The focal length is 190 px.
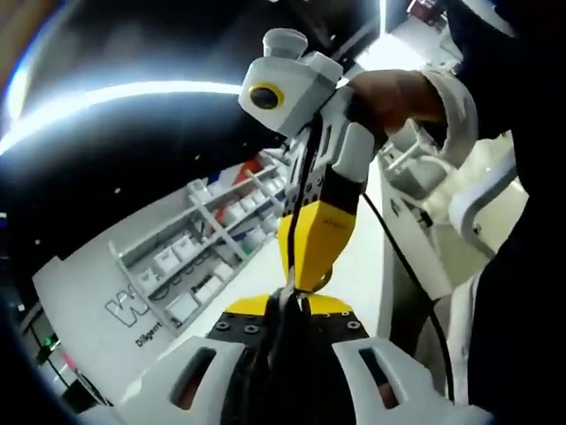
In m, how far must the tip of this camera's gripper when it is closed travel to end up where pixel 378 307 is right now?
0.089

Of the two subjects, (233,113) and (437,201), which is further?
(233,113)

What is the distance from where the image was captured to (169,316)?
1.889m

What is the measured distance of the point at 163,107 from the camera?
1.734m

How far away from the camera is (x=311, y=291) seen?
10.5 centimetres

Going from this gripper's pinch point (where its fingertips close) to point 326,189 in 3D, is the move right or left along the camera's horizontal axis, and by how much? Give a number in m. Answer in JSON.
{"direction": "right", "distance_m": 0.023}

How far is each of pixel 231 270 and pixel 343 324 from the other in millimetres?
2959

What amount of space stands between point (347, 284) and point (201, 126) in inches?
128.40

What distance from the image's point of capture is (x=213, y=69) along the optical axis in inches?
75.27

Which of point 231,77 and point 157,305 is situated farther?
point 231,77

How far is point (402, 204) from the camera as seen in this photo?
1.653ft

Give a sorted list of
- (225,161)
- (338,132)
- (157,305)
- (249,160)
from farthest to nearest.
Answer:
(249,160), (225,161), (157,305), (338,132)

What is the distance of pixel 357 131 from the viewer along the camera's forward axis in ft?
0.312

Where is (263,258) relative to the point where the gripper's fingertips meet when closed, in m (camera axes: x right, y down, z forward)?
(-0.124, 0.202, 0.858)

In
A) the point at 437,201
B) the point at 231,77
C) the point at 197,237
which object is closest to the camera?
the point at 437,201

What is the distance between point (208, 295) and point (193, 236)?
1165mm

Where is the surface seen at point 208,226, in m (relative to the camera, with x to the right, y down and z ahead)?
(-1.458, 0.266, 3.277)

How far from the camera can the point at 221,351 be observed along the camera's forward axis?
5.4 centimetres

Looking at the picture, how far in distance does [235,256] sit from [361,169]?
11.329ft

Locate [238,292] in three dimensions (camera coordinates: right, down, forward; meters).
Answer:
(-0.201, 0.335, 0.712)

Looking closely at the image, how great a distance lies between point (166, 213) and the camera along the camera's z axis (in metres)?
2.899

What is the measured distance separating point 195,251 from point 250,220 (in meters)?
1.904

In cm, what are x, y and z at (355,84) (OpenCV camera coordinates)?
(5.5, -10.3, 11.9)

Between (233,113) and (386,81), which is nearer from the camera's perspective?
(386,81)

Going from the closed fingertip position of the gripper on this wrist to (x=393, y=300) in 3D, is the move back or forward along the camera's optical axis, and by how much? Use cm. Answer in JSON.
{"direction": "forward", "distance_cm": 3.5}

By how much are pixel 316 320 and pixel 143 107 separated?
2536 mm

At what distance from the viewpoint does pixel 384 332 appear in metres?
0.111
